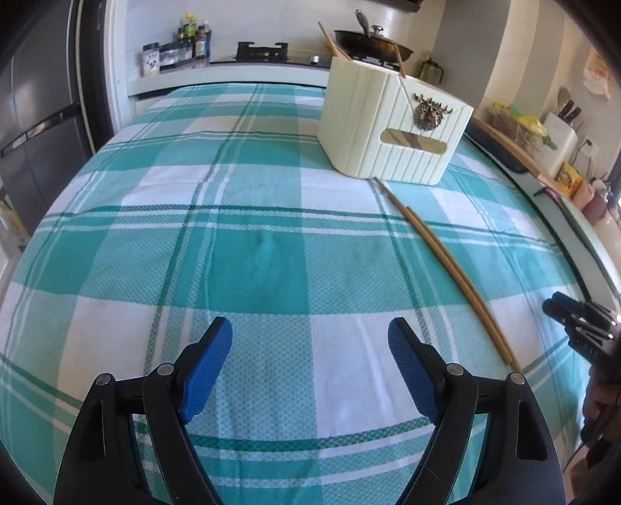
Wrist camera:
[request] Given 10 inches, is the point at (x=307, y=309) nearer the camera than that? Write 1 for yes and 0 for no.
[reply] 1
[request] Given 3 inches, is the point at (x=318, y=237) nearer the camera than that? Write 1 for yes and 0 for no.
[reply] 0
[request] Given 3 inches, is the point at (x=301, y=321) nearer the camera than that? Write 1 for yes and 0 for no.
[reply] 0
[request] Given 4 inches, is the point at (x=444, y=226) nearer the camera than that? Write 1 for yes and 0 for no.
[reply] 0
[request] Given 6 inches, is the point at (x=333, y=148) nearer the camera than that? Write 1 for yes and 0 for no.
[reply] 0
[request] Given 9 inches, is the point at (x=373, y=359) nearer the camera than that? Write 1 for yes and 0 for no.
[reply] 1
